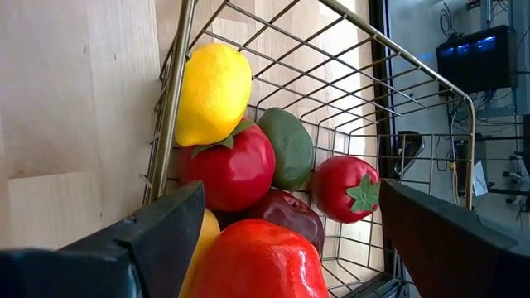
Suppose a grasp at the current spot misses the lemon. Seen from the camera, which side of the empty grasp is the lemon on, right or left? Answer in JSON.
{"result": "left"}

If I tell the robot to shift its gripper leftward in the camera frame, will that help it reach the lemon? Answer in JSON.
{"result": "yes"}

